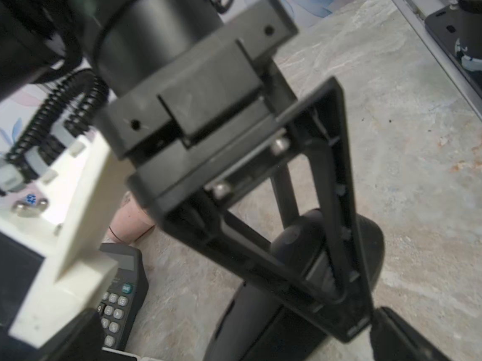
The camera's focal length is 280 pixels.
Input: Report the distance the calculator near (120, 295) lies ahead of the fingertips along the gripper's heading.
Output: 19.1 cm
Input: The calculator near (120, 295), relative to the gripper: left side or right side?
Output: Left
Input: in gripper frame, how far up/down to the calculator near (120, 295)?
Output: 22.9 cm down
